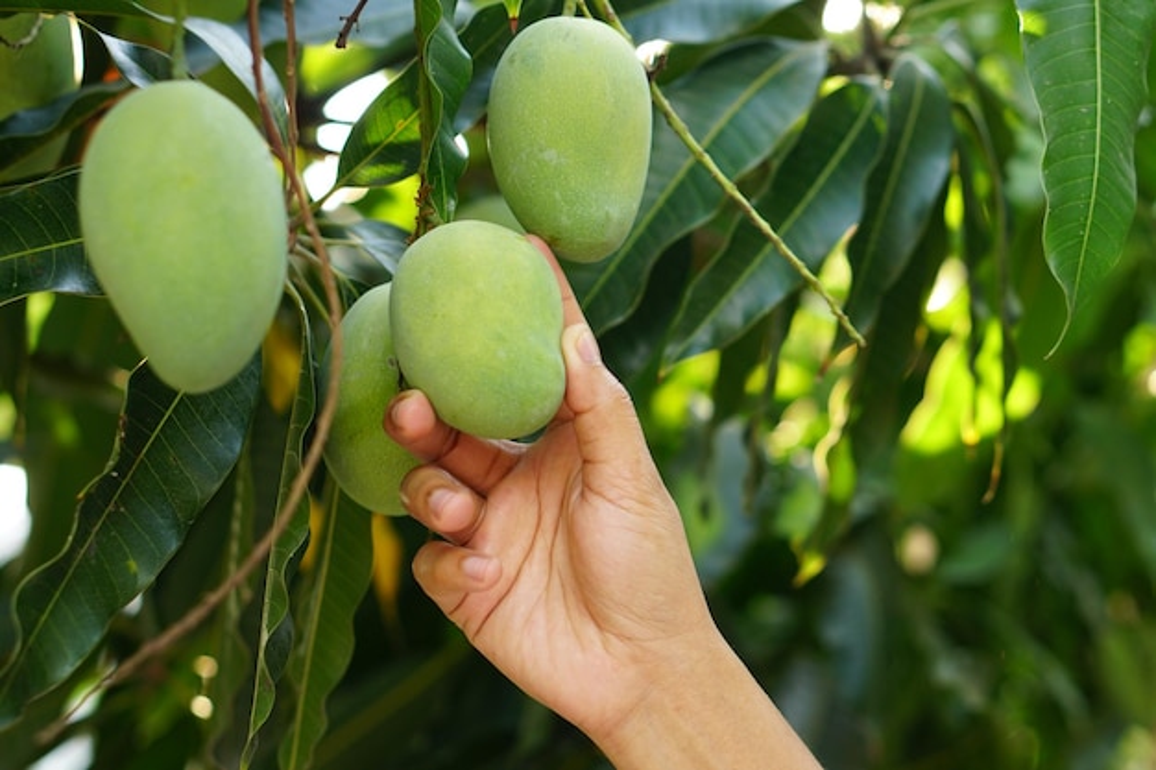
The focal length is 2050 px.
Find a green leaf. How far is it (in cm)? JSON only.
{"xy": [678, 181], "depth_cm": 82.9}
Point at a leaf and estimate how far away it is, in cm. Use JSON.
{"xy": [283, 553], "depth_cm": 64.4}
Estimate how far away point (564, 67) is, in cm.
63.2
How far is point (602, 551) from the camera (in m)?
0.70
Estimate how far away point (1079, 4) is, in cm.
71.1
